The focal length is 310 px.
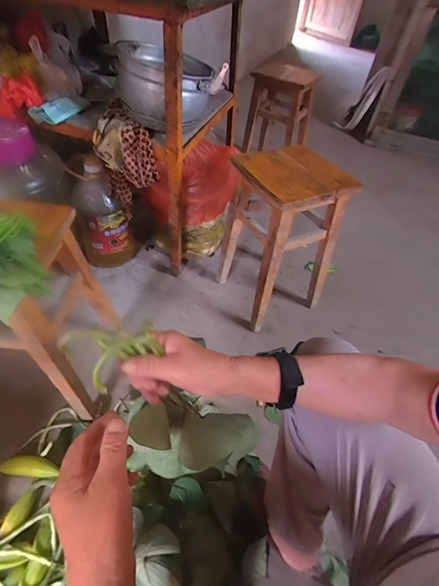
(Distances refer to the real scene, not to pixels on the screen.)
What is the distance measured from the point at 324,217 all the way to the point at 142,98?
1.742 feet

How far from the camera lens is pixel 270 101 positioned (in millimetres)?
1475

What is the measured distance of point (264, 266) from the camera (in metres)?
0.79

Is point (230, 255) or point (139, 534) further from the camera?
point (230, 255)

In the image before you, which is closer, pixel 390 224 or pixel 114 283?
pixel 114 283

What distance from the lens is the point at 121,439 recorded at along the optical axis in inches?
10.87

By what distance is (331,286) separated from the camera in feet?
3.74

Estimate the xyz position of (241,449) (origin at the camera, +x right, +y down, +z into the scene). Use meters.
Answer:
(0.031, 0.227, 0.454)

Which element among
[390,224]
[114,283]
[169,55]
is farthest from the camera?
[390,224]

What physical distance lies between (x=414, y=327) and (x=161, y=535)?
918mm

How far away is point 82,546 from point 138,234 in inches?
45.75

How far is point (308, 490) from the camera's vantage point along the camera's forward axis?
483 mm

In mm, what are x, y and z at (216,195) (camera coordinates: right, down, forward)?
(-9, -309, 989)

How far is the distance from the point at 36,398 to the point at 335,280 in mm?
1006

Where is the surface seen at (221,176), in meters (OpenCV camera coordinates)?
(0.007, -0.354, 0.952)

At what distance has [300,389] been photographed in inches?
14.34

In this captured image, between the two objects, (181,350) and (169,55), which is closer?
(181,350)

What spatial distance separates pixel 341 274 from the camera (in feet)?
3.78

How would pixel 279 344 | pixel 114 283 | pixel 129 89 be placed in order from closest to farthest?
pixel 129 89, pixel 279 344, pixel 114 283

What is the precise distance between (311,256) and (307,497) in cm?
82.7

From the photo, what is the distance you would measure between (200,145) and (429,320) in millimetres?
980

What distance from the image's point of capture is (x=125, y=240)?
102.4 centimetres

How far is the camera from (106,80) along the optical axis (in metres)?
0.99
